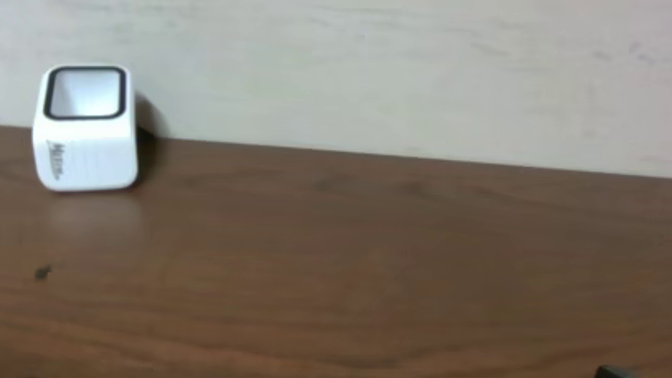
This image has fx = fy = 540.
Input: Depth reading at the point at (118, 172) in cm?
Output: 47.5
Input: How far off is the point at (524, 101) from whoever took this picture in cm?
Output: 58.2
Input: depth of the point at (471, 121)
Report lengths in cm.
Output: 59.3
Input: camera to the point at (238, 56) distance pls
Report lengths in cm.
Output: 56.2
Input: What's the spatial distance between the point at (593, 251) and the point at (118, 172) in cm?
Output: 42.5
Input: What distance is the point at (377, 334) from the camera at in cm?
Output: 35.2
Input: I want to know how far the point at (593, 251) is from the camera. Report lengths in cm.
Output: 47.1
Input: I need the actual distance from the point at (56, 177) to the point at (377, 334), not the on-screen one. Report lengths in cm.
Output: 31.4
